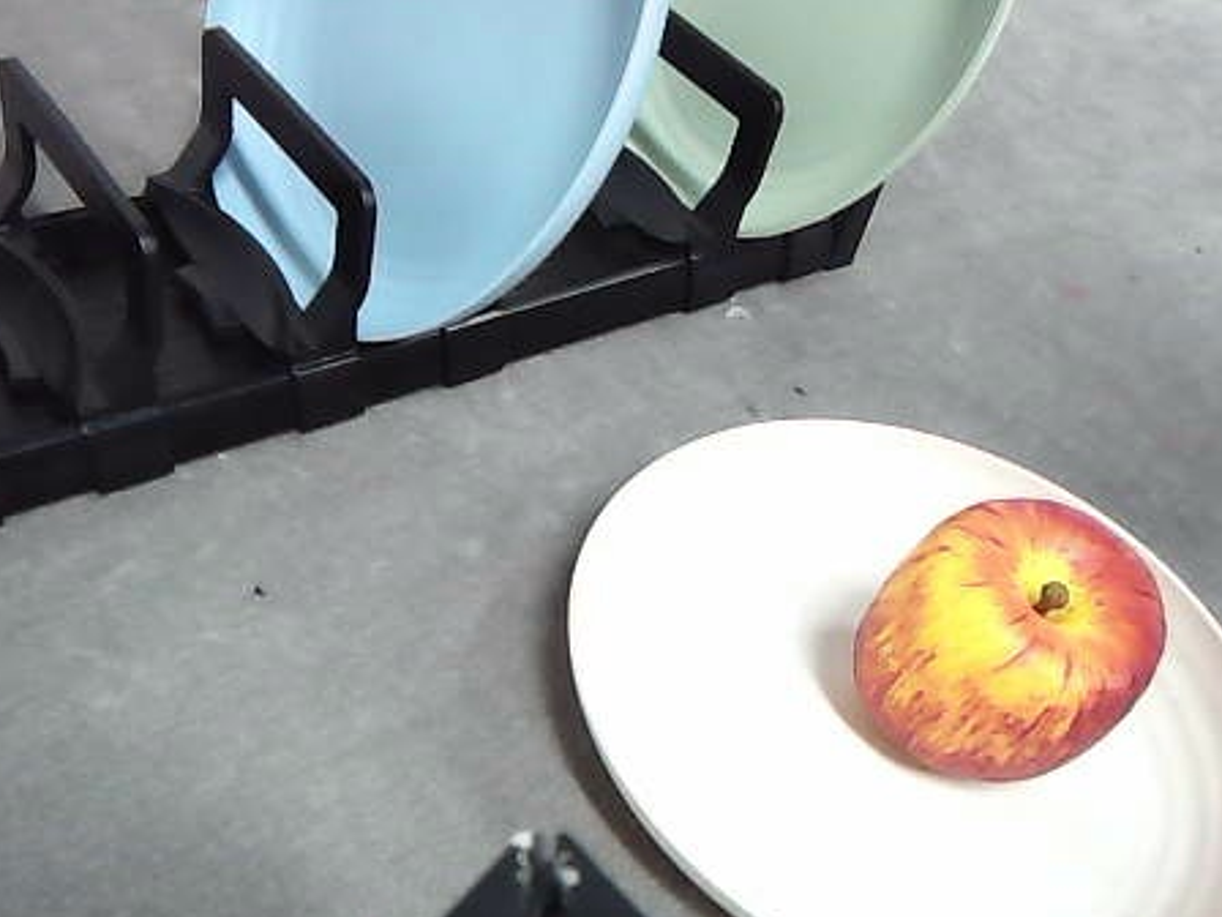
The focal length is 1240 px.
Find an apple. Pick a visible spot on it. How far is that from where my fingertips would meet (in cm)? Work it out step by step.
Where the fingertips would meet: at (543, 876), depth ≈ 13.3 cm
Apple: at (1010, 639), depth ≈ 30.2 cm
Forward = object depth − fingertip depth = 30.2 − 13.3 = 16.9 cm
Right of the fingertips ≈ 11.3 cm
Down from the fingertips ≈ -2.4 cm
Total distance = √(forward² + right² + down²) = √(16.9² + 11.3² + (-2.4)²) = 20.5 cm
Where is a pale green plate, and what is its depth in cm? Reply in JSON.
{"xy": [871, 53], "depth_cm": 44.1}
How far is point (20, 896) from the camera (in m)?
0.29
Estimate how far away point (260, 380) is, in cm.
38.2
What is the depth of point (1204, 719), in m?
0.36
